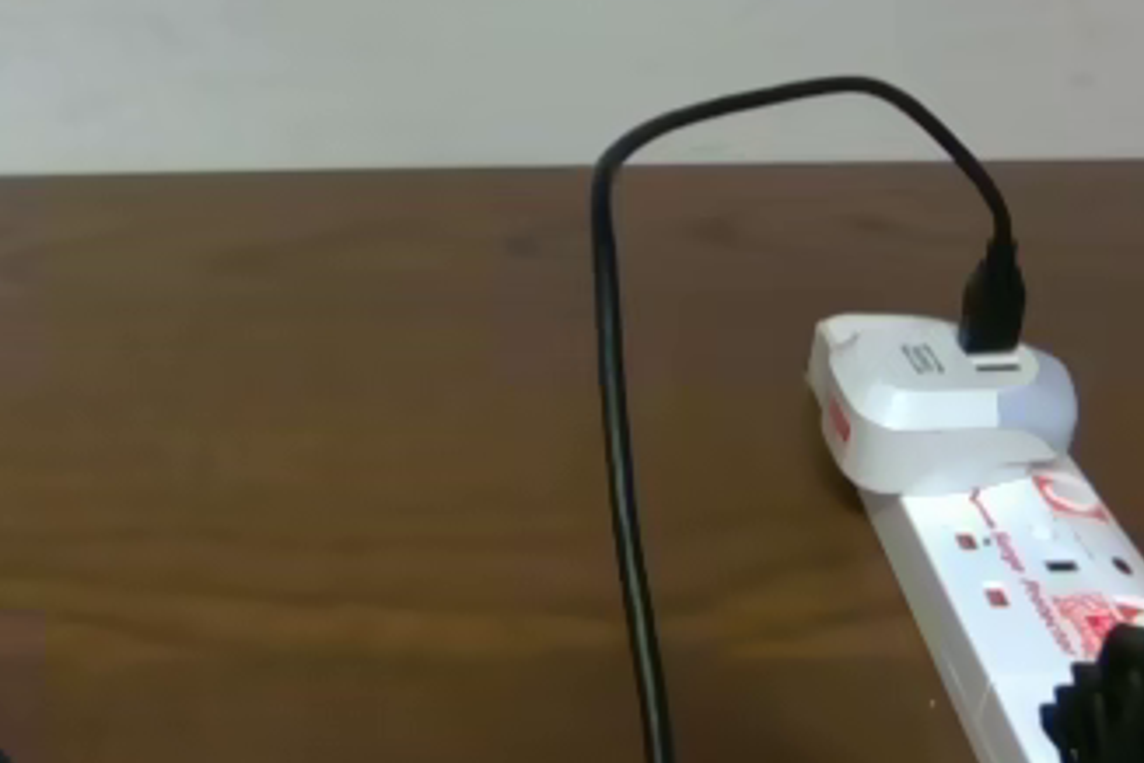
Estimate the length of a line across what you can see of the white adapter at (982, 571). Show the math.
Physical size ≈ 6.4 cm
Edge pixels: (911, 605), (1107, 512)
Size in pixels = √((1107 - 911)² + (605 - 512)²) = 217 px
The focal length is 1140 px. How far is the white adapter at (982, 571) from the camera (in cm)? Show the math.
Distance from the camera = focal length × physical size / size in pixels = 1140 × 6.4 / 217 = 33.6 cm
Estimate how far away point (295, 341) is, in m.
0.466
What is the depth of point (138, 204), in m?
0.590
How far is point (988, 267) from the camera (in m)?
0.340
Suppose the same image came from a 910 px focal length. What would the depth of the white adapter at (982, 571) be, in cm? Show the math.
Distance from the camera = focal length × physical size / size in pixels = 910 × 6.4 / 217 = 26.8 cm
